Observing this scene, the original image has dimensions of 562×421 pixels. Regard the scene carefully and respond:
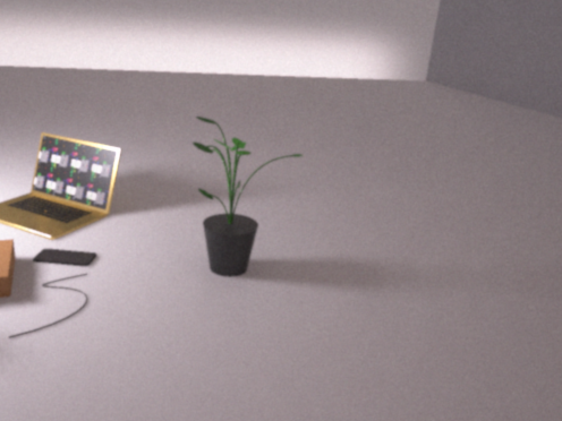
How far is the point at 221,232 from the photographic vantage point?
1.31 metres

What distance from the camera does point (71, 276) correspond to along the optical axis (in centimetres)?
128.6

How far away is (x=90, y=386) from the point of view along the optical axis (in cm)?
93.0

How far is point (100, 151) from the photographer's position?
168.8cm

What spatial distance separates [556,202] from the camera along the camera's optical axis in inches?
86.71

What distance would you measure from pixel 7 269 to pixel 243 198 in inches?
36.24

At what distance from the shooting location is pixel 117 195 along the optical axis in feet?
6.13

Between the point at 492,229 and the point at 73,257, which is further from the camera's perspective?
the point at 492,229

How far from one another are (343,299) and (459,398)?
0.38 meters

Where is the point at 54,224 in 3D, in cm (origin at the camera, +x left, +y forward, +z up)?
(68.6, 155.3, -4.3)

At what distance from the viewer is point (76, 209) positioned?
65.93 inches

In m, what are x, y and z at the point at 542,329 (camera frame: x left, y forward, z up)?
(-0.607, 1.260, -0.279)

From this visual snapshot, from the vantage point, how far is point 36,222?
1.56m

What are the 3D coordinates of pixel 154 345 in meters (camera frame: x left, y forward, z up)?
(0.260, 1.061, -0.279)

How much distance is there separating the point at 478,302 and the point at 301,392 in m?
0.61

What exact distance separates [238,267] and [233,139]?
0.33m

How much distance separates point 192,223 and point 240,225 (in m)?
0.37

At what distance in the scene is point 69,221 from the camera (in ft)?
5.20

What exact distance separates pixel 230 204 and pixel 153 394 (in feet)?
1.79
